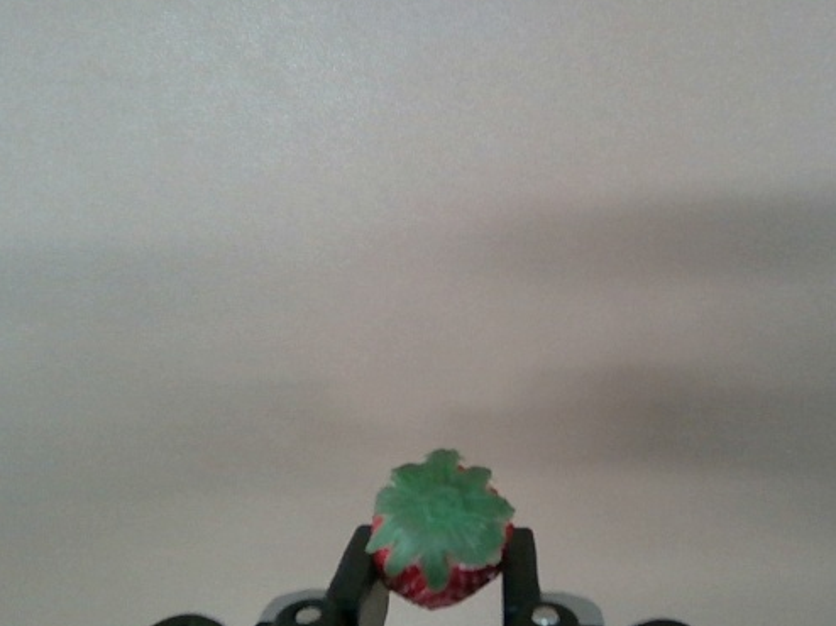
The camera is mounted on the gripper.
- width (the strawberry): 1.1 inches.
